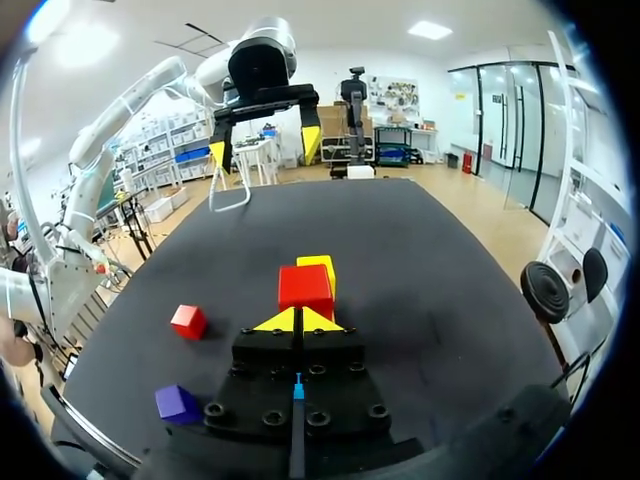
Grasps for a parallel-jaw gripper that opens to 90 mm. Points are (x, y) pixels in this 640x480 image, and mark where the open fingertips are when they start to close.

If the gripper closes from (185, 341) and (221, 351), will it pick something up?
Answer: No

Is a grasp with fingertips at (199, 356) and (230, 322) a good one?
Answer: No

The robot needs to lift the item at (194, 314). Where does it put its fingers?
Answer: [[184, 344], [212, 313]]

